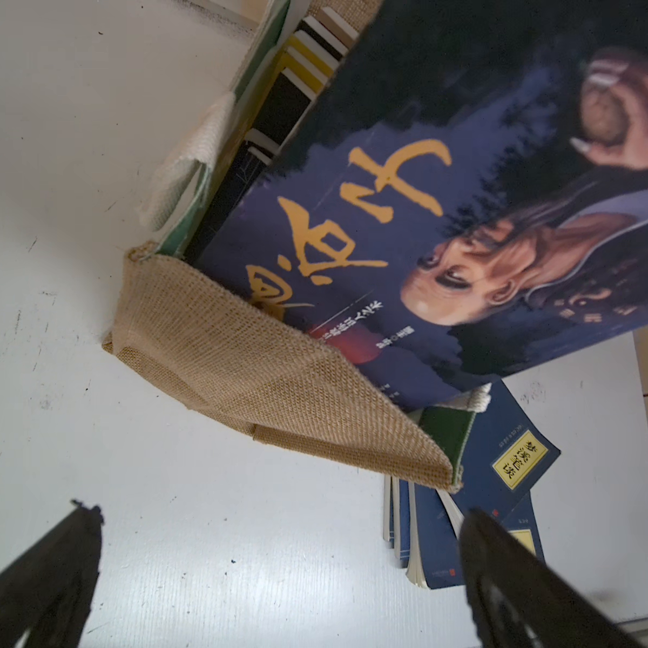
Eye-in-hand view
gripper line to the dark blue book near (493, 224), vertical (wrist cam):
up 0.060 m
gripper advance to level with the dark blue book near (493, 224):
0.065 m
the dark blue book near (493, 224) lateral displacement:
right 0.075 m
